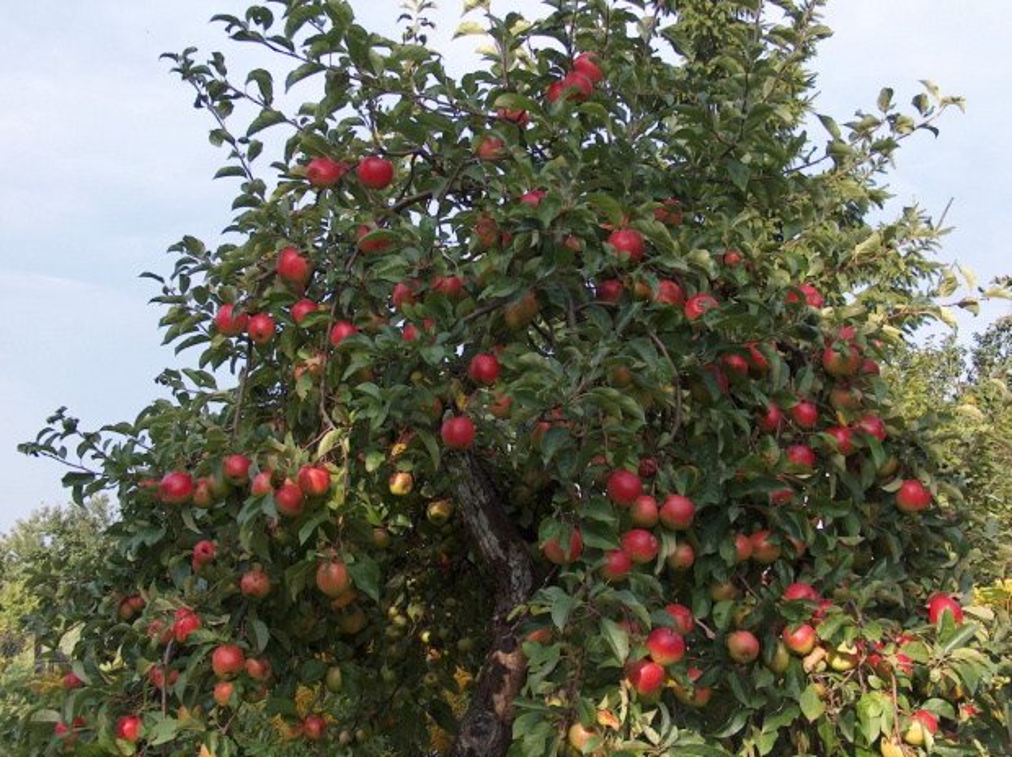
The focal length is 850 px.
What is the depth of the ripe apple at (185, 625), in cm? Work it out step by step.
Edge pixels: (183, 609), (183, 642)
True span ≈ 9.3 cm
Span in pixels = 642 - 609 = 33 px
Depth = focal length * true span / span in pixels = 850 * 9.3 / 33 = 239.5 cm
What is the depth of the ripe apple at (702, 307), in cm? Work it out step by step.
Edge pixels: (685, 315), (715, 298)
True span ≈ 9.2 cm
Span in pixels = sqrt((715 - 685)^2 + (315 - 298)^2) = 34 px
Depth = focal length * true span / span in pixels = 850 * 9.2 / 34 = 230.0 cm
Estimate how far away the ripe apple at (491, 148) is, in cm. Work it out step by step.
Edge pixels: (477, 149), (503, 149)
True span ≈ 7.9 cm
Span in pixels = 503 - 477 = 26 px
Depth = focal length * true span / span in pixels = 850 * 7.9 / 26 = 258.3 cm
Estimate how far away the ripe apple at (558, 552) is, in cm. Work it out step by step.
Edge pixels: (546, 557), (581, 539)
True span ≈ 10.1 cm
Span in pixels = sqrt((581 - 546)^2 + (557 - 539)^2) = 39 px
Depth = focal length * true span / span in pixels = 850 * 10.1 / 39 = 220.1 cm
